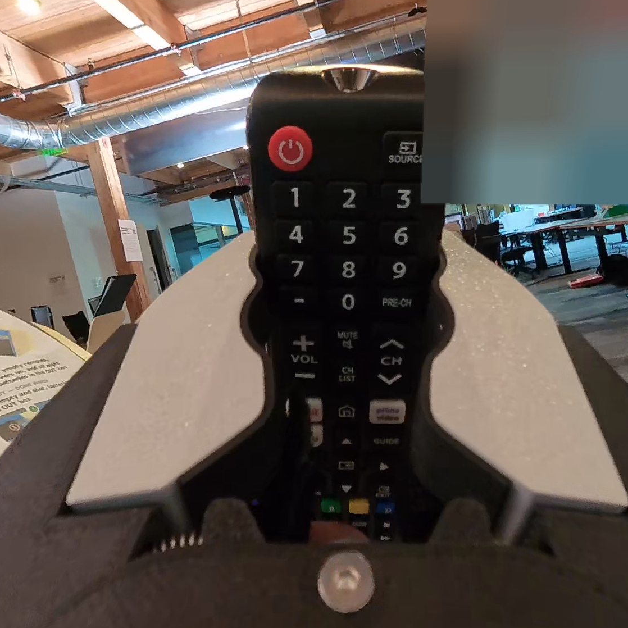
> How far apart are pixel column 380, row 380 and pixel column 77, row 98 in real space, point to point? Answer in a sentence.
The direct distance between pixel column 380, row 380 and pixel column 77, row 98 works out to 5.20 m.
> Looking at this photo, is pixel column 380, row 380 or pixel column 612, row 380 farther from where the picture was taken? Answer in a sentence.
Between pixel column 380, row 380 and pixel column 612, row 380, the one lying at greater depth is pixel column 380, row 380.
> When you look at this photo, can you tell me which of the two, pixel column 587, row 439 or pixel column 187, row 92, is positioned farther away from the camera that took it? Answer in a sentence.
Between pixel column 187, row 92 and pixel column 587, row 439, the one that lies farther from the camera is pixel column 187, row 92.
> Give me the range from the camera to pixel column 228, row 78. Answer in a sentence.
The camera's distance to pixel column 228, row 78 comes out to 3.81 m.
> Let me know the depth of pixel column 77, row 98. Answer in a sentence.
The camera sees pixel column 77, row 98 at a depth of 4.31 m.
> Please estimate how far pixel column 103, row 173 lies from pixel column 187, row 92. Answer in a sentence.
Pixel column 103, row 173 and pixel column 187, row 92 sit about 1.27 m from each other.
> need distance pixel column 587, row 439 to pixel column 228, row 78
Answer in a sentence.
Measured in 3D, the distance from pixel column 587, row 439 to pixel column 228, row 78 is 4.35 m.
